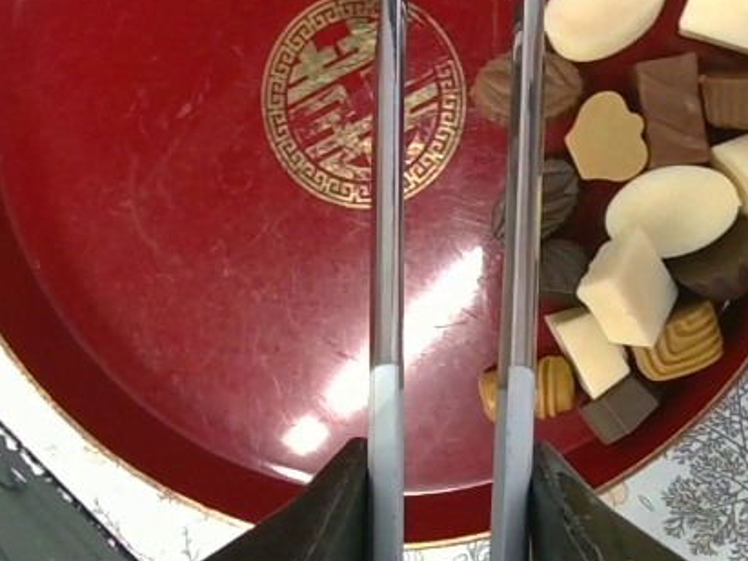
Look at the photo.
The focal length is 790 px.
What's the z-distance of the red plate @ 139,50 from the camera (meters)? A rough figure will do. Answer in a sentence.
In camera coordinates, the red plate @ 139,50 has a depth of 0.27 m.
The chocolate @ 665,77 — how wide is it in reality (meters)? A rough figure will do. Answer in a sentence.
The breadth of the chocolate @ 665,77 is about 0.02 m.
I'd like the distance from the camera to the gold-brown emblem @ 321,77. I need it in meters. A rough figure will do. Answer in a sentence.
From the viewpoint of this photo, the gold-brown emblem @ 321,77 is 0.26 m away.
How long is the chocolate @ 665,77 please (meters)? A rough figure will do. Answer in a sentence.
At its longest, the chocolate @ 665,77 measures roughly 0.03 m.
